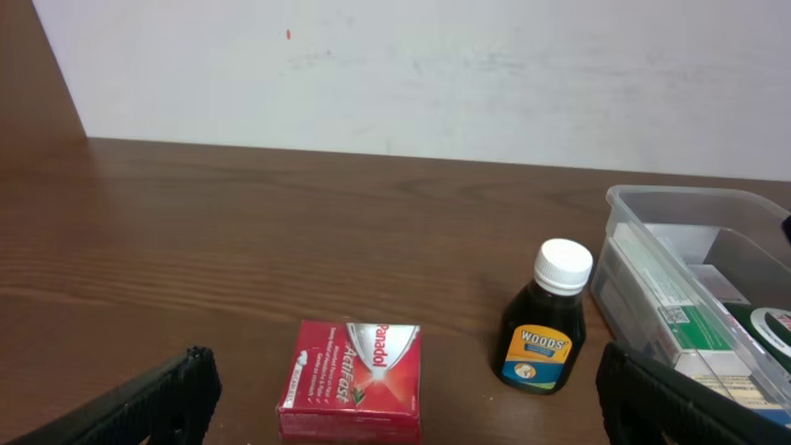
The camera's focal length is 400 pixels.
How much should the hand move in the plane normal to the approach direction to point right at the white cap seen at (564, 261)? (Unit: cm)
9.5 right; 4.8 down
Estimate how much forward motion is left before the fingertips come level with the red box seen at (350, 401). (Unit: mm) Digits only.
96
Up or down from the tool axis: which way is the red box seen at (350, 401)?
down
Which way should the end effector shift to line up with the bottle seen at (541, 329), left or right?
right
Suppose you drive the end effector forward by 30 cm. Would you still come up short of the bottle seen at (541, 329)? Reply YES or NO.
NO
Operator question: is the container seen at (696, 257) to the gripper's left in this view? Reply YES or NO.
NO
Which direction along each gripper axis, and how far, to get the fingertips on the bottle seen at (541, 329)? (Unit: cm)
8.9 right; 9.5 down; 12.3 forward
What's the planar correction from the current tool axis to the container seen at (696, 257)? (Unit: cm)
26.9 right; 11.3 down
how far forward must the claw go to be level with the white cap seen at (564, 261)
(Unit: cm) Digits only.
12.6
